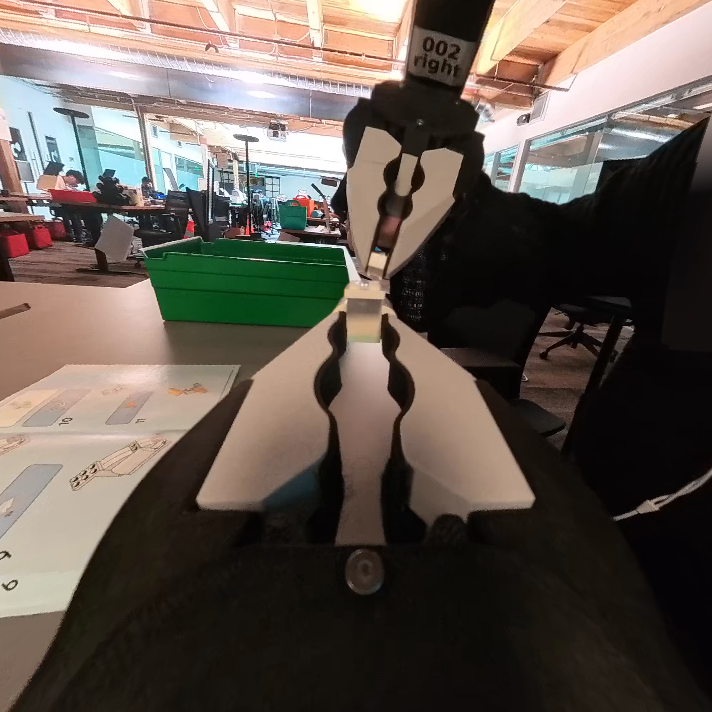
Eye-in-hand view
Please tell me the depth of the spot at pixel (186,324) as seen from the camera. [metres] Looks like 0.49 metres.
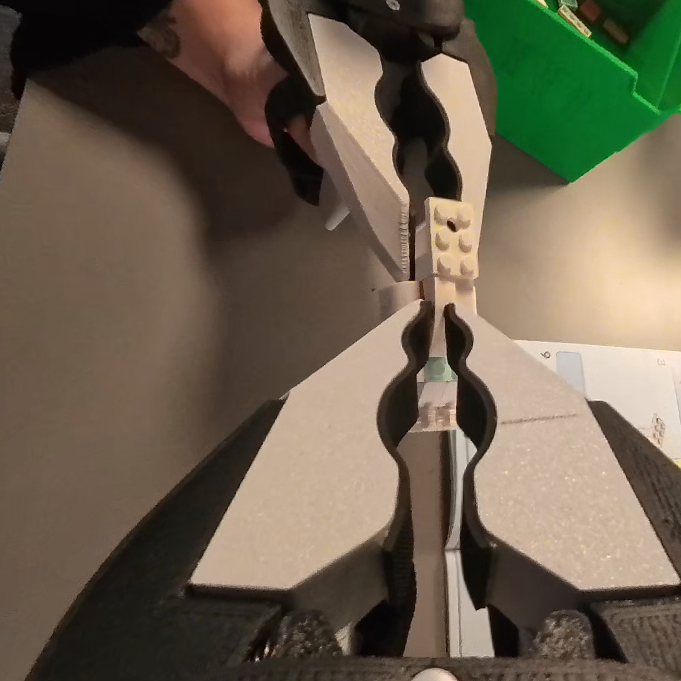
Please tell me the depth of the spot at pixel (121,608) as seen from the camera. [metres] Looks like 0.07 metres.
